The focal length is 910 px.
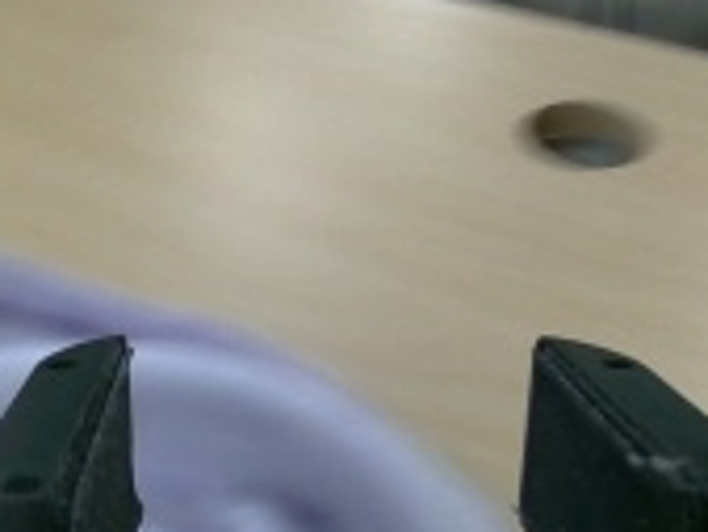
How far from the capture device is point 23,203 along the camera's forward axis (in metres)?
0.353

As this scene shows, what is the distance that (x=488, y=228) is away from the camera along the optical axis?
34.2 centimetres

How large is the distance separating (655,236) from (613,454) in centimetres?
27.0

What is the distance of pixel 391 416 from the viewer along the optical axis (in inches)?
10.80

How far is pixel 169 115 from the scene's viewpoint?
0.399m

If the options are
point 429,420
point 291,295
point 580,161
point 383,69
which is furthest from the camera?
point 383,69

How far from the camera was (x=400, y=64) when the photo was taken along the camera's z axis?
0.430m

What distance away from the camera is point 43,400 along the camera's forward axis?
3.40 inches

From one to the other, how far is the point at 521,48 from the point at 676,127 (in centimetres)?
8.6

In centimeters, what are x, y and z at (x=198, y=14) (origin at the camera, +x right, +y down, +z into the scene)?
(-8.0, -12.7, 47.0)

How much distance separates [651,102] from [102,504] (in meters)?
0.368

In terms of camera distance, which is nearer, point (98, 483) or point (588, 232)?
point (98, 483)

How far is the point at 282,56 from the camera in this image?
438 millimetres

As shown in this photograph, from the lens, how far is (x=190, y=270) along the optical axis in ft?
1.061

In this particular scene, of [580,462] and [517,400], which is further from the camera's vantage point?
[517,400]

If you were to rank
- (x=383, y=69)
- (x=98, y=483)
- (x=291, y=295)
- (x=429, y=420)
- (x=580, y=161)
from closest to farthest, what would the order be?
(x=98, y=483)
(x=429, y=420)
(x=291, y=295)
(x=580, y=161)
(x=383, y=69)

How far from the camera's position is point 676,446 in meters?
0.080

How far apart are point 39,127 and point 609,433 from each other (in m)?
0.356

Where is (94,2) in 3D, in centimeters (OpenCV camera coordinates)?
(-13.8, -13.9, 48.3)

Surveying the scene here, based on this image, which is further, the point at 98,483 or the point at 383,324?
the point at 383,324

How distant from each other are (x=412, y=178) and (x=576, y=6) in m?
1.600

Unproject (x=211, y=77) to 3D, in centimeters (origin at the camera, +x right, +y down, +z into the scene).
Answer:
(-6.7, -8.6, 42.3)

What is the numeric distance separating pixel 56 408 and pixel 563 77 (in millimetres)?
369
